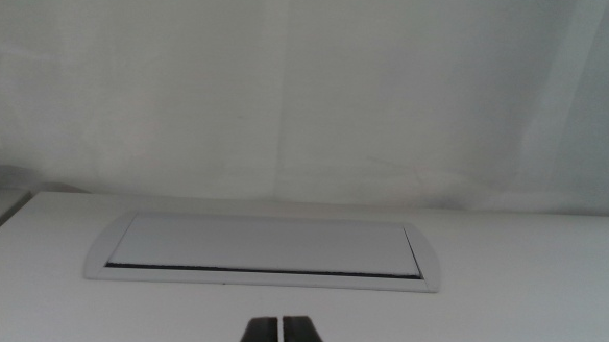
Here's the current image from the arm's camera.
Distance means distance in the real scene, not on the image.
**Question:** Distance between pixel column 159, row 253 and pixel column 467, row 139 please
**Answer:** approx. 14.1 in

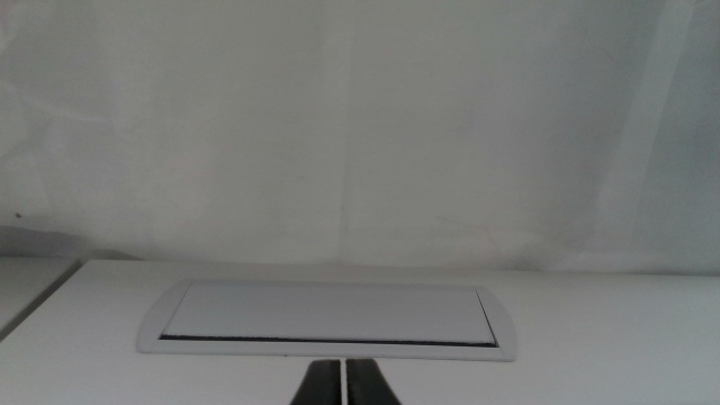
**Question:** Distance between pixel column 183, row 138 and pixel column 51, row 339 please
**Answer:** approx. 8.6 in

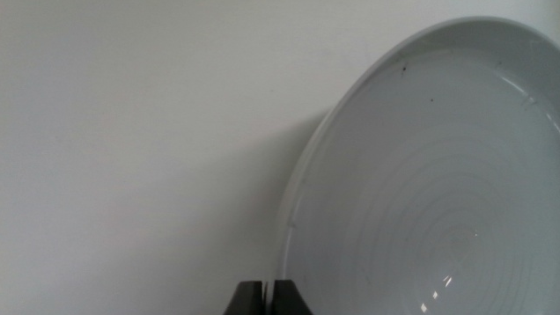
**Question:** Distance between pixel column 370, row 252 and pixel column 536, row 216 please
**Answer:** approx. 3.0 in

